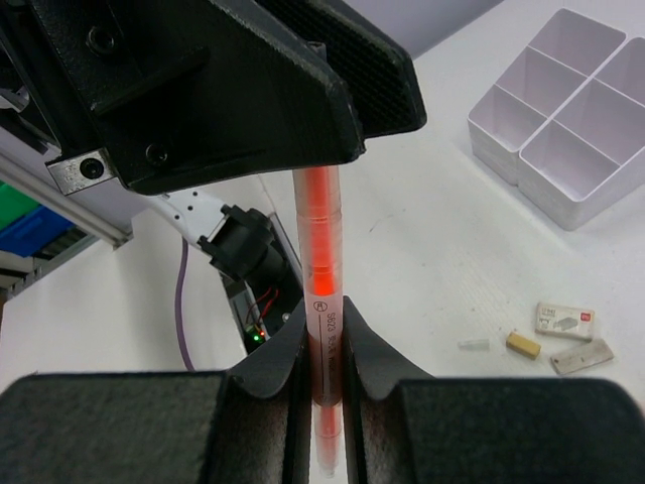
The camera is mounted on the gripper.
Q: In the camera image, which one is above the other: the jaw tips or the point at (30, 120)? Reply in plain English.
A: The point at (30, 120) appears above the jaw tips in the camera image.
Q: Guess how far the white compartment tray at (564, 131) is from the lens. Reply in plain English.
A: Around 0.438 m.
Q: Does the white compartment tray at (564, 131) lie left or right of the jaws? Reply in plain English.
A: Right!
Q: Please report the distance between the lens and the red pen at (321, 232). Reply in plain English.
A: It's 0.082 m away.
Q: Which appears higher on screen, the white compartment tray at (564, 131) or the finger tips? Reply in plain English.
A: The white compartment tray at (564, 131) is higher in the picture.
